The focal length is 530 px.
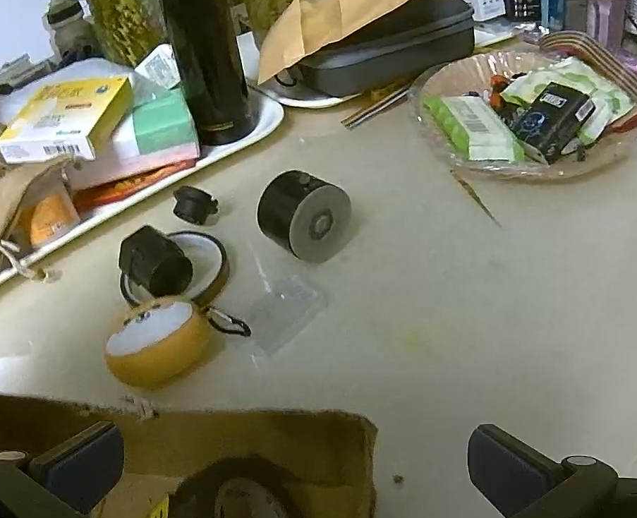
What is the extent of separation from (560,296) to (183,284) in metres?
0.270

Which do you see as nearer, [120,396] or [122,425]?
[122,425]

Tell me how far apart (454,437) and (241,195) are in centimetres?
28.9

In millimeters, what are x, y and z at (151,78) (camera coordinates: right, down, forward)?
(-179, -198, 532)

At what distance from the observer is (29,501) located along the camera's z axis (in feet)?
0.217

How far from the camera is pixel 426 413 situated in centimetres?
29.0

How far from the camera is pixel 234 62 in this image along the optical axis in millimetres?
493

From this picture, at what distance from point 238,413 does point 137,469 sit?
9.8cm

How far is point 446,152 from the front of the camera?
44.5 cm

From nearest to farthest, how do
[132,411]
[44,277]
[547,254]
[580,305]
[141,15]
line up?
[132,411] → [580,305] → [547,254] → [44,277] → [141,15]

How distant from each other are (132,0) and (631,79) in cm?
55.3

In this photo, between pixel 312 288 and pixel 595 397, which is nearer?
pixel 595 397

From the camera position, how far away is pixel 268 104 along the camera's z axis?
0.559 meters

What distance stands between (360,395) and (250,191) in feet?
0.772

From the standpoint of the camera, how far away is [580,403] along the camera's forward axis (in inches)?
10.91

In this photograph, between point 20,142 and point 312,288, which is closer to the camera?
point 312,288

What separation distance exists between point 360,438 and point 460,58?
0.478 meters

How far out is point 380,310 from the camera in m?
0.352

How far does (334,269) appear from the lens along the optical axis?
385 mm

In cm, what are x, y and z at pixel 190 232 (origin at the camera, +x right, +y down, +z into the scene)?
(-10.5, -2.2, 42.4)

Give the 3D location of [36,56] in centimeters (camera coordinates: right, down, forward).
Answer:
(-56.8, -42.6, 91.5)

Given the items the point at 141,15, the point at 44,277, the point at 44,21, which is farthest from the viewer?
the point at 44,21

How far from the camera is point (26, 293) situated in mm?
419
